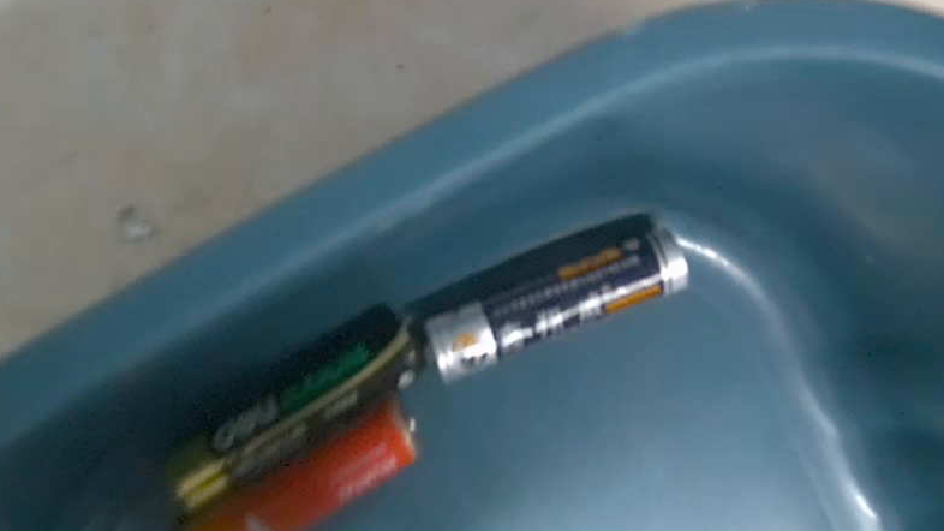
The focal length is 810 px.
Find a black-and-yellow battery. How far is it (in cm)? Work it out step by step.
Location: (338, 376)
Edges: (171, 482), (411, 334)
Apparent size = sqrt((411 - 171)^2 + (482 - 334)^2) = 282 px
True size ≈ 4.3 cm
Depth = focal length * true size / apparent size = 810 * 4.3 / 282 = 12.4 cm
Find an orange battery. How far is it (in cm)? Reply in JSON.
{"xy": [250, 521], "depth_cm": 12.7}
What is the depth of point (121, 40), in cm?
13.3
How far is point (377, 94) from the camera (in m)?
0.14
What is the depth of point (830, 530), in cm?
14.6
